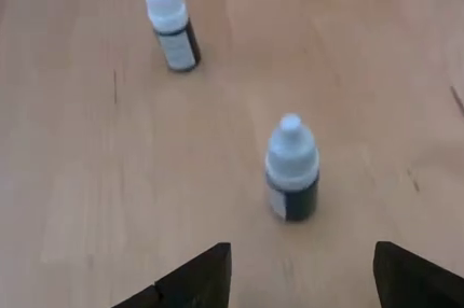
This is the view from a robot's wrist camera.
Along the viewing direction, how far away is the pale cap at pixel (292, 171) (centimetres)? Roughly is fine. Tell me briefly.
Along the camera's viewing axis, the pale cap at pixel (292, 171) is 11 centimetres out.
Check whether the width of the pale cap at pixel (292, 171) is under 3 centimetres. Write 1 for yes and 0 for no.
1
